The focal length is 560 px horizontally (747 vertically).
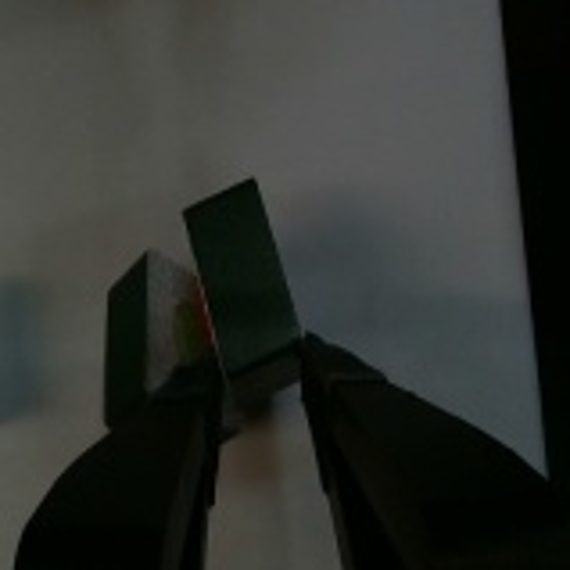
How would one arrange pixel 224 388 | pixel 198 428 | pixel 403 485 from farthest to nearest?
1. pixel 224 388
2. pixel 198 428
3. pixel 403 485

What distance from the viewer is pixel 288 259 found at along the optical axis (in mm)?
192

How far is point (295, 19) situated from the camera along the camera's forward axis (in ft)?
0.642

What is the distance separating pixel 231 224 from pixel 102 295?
8.0 cm

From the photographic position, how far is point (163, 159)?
19.5 centimetres

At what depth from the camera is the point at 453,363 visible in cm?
19.0

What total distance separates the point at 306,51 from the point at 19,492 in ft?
0.504

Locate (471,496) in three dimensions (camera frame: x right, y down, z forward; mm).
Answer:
(25, 22, 78)

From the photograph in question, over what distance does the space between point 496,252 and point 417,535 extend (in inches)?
5.09

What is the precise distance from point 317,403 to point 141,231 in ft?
0.306

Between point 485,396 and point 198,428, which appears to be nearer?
point 198,428

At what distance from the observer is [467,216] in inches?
7.56

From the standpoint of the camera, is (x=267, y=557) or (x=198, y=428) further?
(x=267, y=557)

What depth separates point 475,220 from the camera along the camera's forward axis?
192 millimetres

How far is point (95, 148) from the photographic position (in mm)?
195

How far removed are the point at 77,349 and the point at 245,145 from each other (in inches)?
3.15

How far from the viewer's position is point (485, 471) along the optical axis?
0.273 feet

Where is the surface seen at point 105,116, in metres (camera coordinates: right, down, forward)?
(-0.064, -0.045, 0.196)

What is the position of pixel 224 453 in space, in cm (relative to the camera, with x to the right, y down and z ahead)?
(-2.1, 4.3, 19.0)

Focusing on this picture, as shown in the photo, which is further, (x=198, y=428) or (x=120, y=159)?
(x=120, y=159)

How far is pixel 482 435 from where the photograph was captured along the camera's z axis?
0.307 ft

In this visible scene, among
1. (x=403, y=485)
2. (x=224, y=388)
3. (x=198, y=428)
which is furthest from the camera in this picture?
(x=224, y=388)

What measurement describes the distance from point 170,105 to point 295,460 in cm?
10.2
